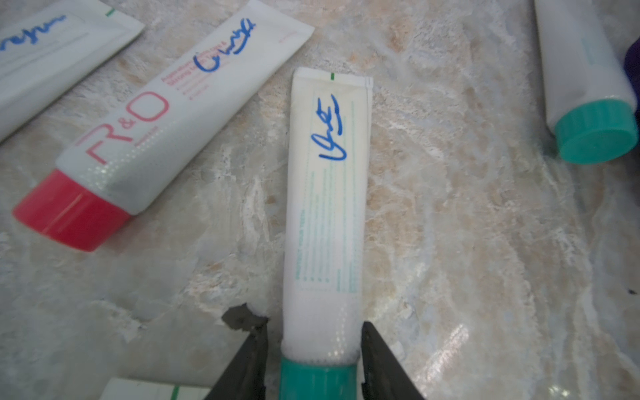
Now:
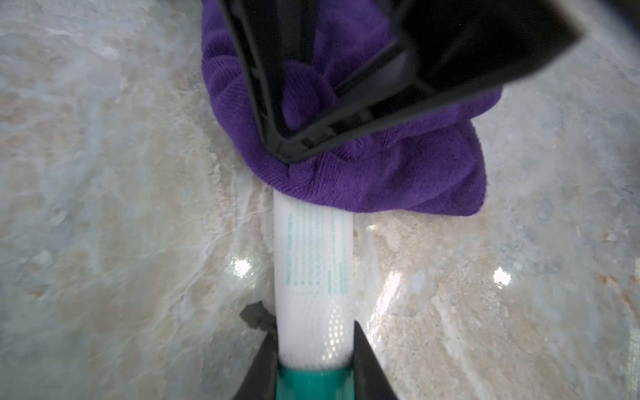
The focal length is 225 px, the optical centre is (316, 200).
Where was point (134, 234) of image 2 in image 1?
[473, 349]
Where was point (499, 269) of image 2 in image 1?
out of view
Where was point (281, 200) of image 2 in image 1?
moved
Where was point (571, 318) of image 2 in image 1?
out of view
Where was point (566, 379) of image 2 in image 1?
out of view
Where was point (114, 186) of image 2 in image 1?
[455, 293]
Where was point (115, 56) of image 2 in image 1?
[449, 158]
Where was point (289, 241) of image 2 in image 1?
moved
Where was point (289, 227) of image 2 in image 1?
moved
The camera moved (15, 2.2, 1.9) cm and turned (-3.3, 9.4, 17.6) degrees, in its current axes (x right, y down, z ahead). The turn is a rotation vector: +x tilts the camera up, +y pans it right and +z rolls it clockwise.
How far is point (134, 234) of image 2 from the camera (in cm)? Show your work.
In image 1: (473, 349)
Lens distortion: small, but non-square pixels can throw off triangulation
Depth by eye ≈ 9.8 cm
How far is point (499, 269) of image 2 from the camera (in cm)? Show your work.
In image 1: out of view, so can't triangulate
Depth by eye ≈ 12.6 cm
